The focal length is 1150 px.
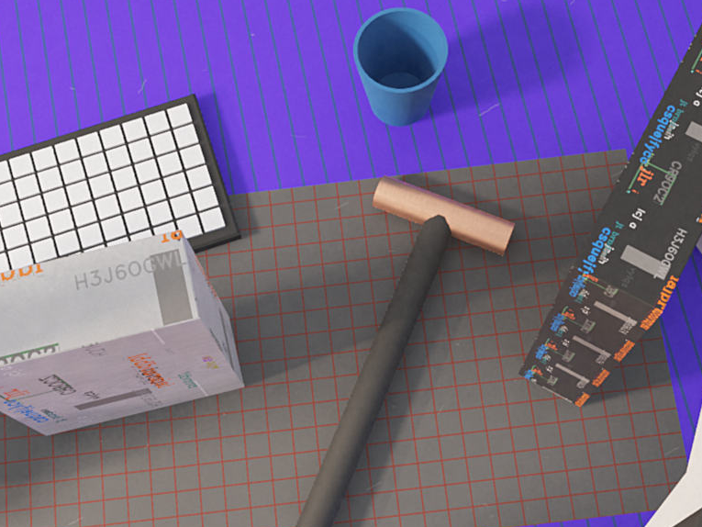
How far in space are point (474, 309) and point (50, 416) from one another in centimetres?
32.9

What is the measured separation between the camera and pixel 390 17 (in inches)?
35.04

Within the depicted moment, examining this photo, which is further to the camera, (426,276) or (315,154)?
(315,154)

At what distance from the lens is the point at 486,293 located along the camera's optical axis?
2.965 feet

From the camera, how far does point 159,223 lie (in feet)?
2.998

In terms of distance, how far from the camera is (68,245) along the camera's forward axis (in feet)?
2.986

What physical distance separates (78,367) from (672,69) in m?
0.543

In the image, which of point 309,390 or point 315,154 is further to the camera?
point 315,154

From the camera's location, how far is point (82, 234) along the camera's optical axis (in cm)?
91.2

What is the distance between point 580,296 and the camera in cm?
65.0

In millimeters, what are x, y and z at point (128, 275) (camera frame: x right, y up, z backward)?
(-134, -7, -695)

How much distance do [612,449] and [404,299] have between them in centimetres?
19.2

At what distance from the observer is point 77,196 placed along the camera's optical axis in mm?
922

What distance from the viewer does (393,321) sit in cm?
87.4

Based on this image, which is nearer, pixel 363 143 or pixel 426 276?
pixel 426 276

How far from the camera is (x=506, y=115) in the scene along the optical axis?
3.112 ft

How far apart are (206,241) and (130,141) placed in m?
0.107

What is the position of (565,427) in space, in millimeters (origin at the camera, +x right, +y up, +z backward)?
(162, -124, -871)

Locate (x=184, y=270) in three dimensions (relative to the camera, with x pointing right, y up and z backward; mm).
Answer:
(-100, -4, -695)

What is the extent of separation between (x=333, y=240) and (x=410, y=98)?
0.129 meters

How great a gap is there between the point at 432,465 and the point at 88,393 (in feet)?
0.853
